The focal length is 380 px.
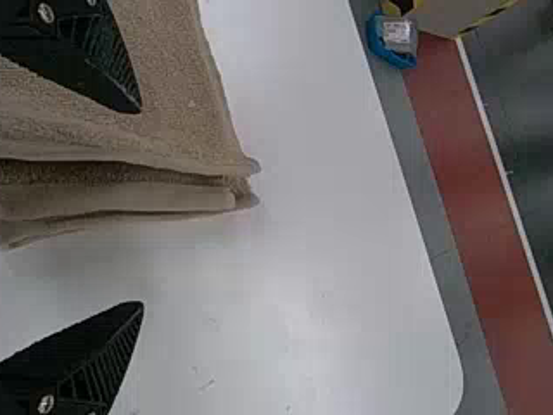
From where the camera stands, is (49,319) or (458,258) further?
(458,258)

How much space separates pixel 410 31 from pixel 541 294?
75.73 inches

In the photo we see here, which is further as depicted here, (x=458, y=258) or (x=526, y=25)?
(x=526, y=25)

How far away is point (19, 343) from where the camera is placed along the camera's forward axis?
0.621 ft

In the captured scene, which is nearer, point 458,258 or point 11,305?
point 11,305

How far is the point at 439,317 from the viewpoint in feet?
1.280

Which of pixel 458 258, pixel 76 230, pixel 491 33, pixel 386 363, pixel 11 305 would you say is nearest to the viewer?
pixel 11 305

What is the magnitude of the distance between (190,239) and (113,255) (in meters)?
0.049

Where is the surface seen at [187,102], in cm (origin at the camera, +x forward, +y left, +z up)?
(26.4, 6.2, 7.3)

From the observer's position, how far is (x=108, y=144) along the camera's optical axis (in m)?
0.225

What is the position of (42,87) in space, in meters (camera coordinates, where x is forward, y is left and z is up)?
(0.218, 0.134, 0.069)

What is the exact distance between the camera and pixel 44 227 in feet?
0.661

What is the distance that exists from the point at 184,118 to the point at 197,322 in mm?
137

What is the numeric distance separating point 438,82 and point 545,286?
1599 mm

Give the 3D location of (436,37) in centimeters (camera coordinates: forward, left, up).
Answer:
(245.9, -107.3, 114.3)

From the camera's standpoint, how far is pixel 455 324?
182.1 cm

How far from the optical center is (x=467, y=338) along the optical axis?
1.850m

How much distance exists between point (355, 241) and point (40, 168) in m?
0.249

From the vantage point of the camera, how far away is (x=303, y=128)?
1.116ft

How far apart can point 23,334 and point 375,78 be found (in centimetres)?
199.4

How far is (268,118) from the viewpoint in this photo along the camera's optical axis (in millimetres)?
319

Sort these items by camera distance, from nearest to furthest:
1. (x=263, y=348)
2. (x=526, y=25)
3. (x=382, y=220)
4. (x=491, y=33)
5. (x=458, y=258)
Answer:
(x=263, y=348) < (x=382, y=220) < (x=458, y=258) < (x=491, y=33) < (x=526, y=25)

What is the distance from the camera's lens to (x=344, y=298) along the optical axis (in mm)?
320
